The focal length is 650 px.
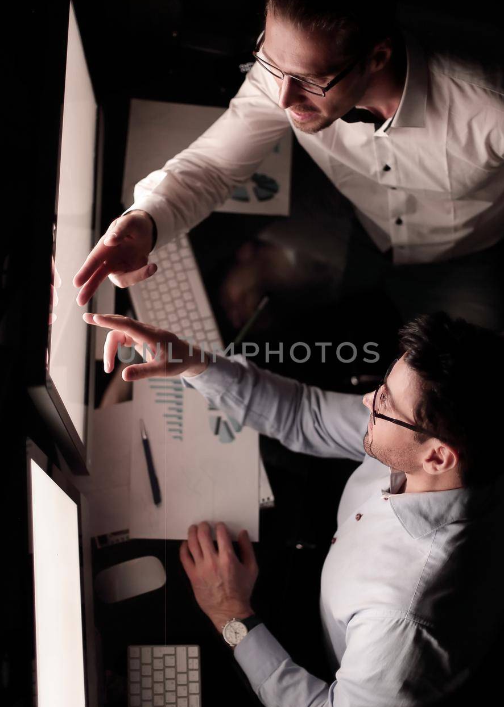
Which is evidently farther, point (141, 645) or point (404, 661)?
point (141, 645)

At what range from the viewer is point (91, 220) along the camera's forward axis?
128cm

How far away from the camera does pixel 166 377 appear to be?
1.20 m

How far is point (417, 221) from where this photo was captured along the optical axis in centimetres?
137

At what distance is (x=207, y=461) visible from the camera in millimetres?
1240

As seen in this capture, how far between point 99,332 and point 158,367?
7.8 inches

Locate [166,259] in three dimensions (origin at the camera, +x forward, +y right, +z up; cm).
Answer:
(134, -18, 20)

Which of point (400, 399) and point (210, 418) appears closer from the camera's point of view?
point (400, 399)

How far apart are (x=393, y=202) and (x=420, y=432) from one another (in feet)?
1.91

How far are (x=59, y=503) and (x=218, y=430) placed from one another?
430 millimetres

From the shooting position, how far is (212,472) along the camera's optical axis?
124 cm

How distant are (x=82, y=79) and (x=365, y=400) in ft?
2.48

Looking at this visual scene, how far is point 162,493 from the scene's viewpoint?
47.5 inches

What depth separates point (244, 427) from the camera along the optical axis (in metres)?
1.27

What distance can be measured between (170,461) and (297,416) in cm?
26

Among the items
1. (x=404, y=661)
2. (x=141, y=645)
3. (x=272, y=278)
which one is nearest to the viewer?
(x=404, y=661)

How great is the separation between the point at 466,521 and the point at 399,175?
2.18 ft

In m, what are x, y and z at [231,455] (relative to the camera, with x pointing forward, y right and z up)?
(1.25, -0.04, -0.20)

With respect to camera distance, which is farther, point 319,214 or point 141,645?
point 319,214

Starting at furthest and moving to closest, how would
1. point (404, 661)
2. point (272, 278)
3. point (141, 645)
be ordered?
point (272, 278) > point (141, 645) > point (404, 661)

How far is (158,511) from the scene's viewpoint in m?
1.20

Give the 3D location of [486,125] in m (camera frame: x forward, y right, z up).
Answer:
(1.11, 0.40, 0.39)

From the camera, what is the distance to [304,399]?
49.2 inches
